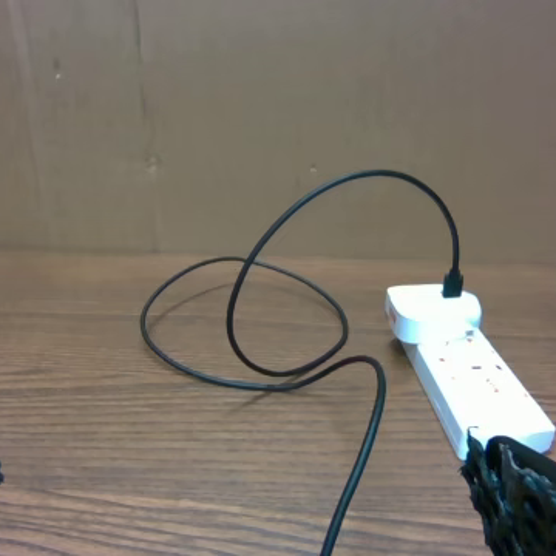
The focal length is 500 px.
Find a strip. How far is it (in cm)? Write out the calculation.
Location: (471, 376)
Opposite edges: (437, 416), (516, 377)
Apparent span = √((516 - 437)² + (416 - 377)²) = 88 px
Real span ≈ 6.6 cm
Depth = focal length · real span / apparent span = 500 · 6.6 / 88 = 37.5 cm
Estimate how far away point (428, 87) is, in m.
0.53
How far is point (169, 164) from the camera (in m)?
0.60
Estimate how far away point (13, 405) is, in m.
0.38
